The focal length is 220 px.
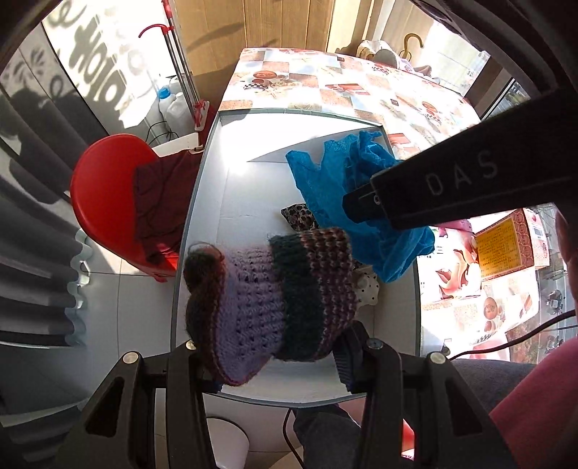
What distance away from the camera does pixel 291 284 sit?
0.08m

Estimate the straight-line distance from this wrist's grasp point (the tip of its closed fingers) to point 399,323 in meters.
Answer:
0.13

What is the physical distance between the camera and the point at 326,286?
0.257 feet

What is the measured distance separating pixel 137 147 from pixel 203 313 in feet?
2.06

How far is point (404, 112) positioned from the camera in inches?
15.14

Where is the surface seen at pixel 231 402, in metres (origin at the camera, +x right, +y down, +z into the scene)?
(-0.196, 0.591, 0.668)

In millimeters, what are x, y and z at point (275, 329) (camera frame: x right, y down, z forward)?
(-3, 30, 74)

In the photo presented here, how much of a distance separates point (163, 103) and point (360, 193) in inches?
47.47

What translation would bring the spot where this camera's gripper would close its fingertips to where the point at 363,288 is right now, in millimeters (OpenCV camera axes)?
(86, 11, 95)

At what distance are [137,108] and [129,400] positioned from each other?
43.54 inches

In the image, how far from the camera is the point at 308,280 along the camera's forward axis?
0.254 ft

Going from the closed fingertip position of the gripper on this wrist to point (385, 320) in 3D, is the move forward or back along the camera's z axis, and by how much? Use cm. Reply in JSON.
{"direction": "forward", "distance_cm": 8.3}

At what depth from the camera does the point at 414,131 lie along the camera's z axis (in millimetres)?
366

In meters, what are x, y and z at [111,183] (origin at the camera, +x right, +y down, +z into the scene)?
(-0.433, -0.159, 0.419)

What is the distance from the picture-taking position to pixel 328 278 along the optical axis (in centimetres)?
7.9

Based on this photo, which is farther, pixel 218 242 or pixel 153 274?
pixel 153 274

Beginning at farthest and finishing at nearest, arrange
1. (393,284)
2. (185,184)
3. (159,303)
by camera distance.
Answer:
1. (159,303)
2. (185,184)
3. (393,284)

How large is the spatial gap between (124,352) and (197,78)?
1306 mm

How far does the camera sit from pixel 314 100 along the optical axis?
0.37m

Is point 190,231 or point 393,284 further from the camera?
point 393,284

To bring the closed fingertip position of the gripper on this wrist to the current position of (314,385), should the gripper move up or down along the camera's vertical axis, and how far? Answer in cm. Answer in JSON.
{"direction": "down", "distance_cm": 9.5}

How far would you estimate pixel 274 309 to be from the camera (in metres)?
0.07

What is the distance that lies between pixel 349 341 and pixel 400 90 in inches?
24.53

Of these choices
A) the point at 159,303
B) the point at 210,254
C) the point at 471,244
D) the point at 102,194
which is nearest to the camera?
the point at 210,254

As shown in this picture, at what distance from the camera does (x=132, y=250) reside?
50.7 cm
